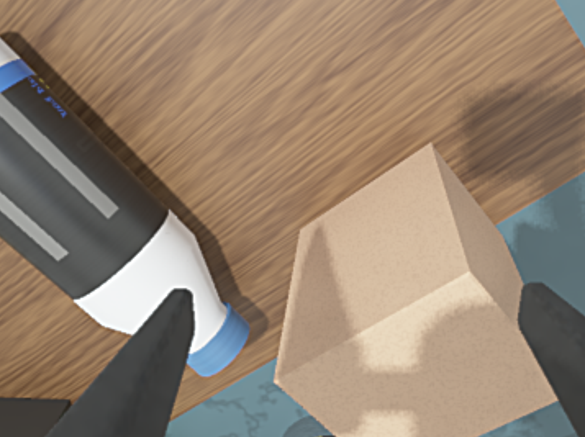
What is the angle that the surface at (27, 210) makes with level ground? 14°
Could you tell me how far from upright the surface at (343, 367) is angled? 90°
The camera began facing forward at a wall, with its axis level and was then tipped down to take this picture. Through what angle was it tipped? 58°
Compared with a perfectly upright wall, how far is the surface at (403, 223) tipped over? 0°
